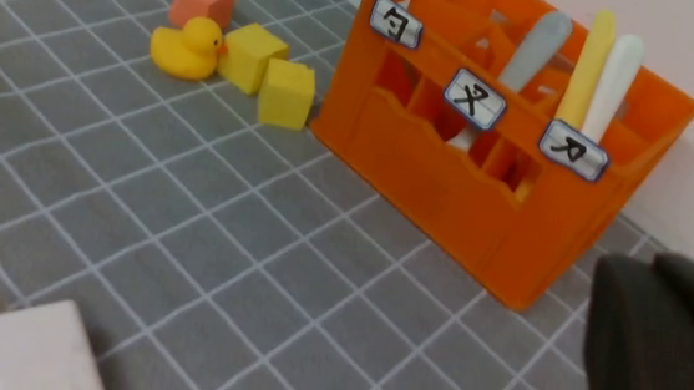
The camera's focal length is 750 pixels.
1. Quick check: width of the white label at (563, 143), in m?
Looks like 0.019 metres.
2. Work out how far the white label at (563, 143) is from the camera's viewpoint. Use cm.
Approximately 41.4 centimetres.
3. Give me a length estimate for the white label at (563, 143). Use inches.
Probably 1.4 inches.
